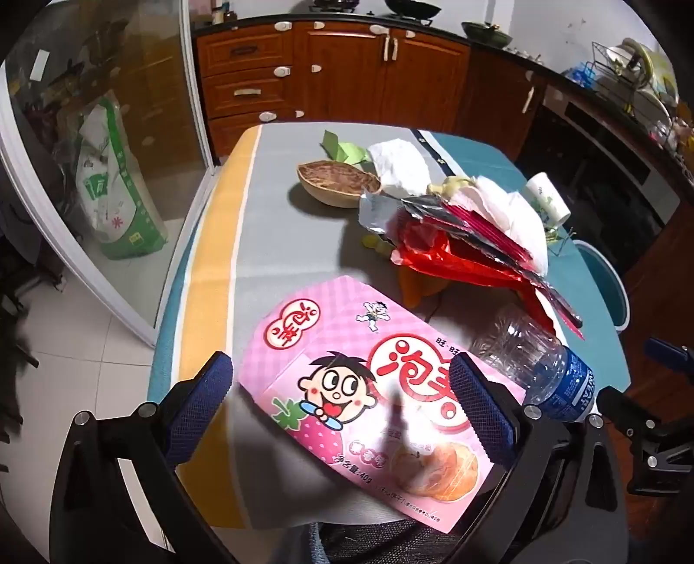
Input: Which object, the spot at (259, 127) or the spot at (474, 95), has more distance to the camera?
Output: the spot at (474, 95)
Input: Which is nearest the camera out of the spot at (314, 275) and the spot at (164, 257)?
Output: the spot at (314, 275)
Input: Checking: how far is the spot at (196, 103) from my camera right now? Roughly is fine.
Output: 85 cm
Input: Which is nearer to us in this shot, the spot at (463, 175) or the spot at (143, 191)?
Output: the spot at (463, 175)
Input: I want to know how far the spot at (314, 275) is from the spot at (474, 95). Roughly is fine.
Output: 126 cm
